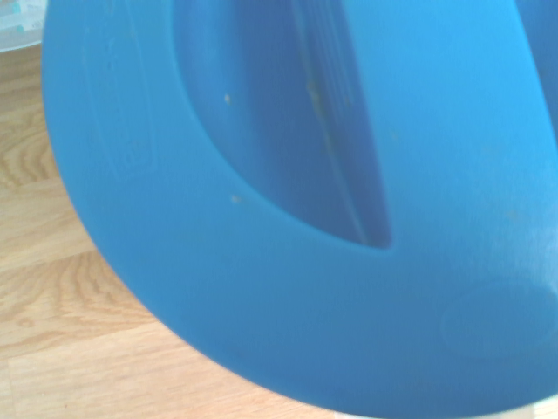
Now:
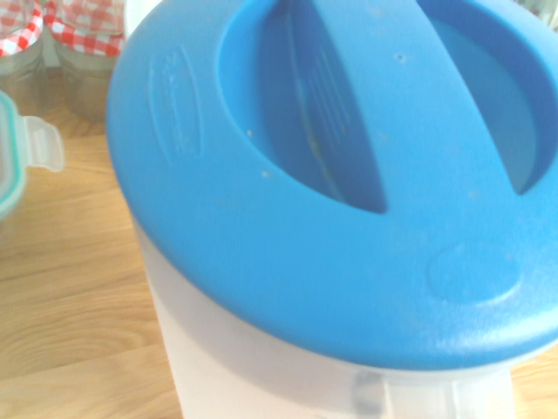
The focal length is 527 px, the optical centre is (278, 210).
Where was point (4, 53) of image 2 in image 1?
out of view
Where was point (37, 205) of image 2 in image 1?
out of view
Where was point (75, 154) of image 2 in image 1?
out of view
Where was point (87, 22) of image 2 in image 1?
out of view
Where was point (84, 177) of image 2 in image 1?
out of view
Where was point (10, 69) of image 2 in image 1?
out of view
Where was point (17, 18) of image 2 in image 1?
out of view
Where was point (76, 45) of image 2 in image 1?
out of view
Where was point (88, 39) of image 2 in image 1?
out of view
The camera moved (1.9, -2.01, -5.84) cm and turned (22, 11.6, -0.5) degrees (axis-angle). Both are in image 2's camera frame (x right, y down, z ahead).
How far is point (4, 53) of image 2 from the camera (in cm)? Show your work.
Match in image 1: out of view, so can't triangulate
Estimated depth ≈ 40.1 cm
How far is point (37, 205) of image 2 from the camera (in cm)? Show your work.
Match in image 1: out of view, so can't triangulate
Estimated depth ≈ 43.3 cm
